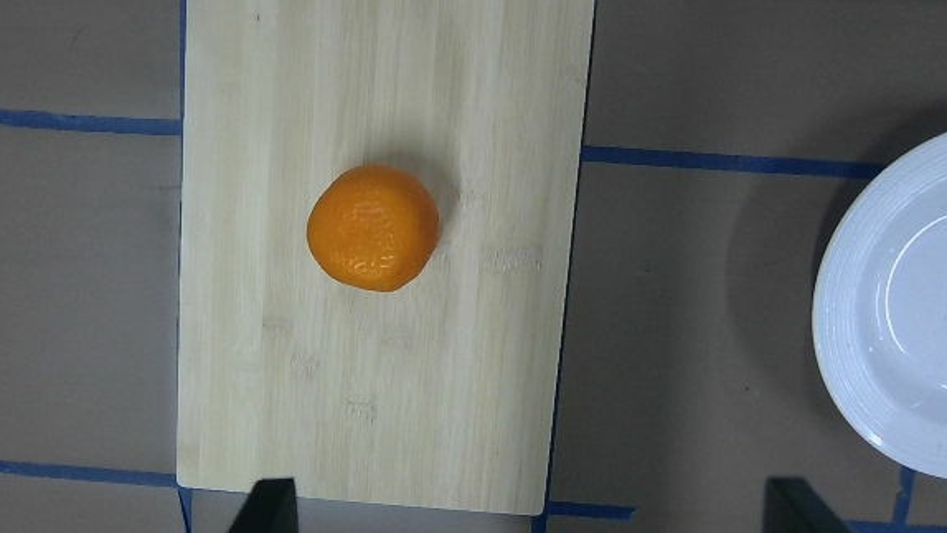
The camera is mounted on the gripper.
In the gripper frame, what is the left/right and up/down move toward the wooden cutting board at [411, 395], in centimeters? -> The alignment correction needed for the wooden cutting board at [411, 395] in the end effector's frame is 4.9 centimeters to the left and 8.8 centimeters down.
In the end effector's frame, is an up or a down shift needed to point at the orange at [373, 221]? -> In the gripper's own frame, pointing straight at the orange at [373, 221] requires the gripper to move up.
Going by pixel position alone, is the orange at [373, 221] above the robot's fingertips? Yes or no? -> Yes.
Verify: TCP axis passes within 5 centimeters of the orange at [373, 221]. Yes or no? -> No
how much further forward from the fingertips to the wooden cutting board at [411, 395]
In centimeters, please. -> Still 31.9 centimeters.
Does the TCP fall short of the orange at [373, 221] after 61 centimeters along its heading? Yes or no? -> No
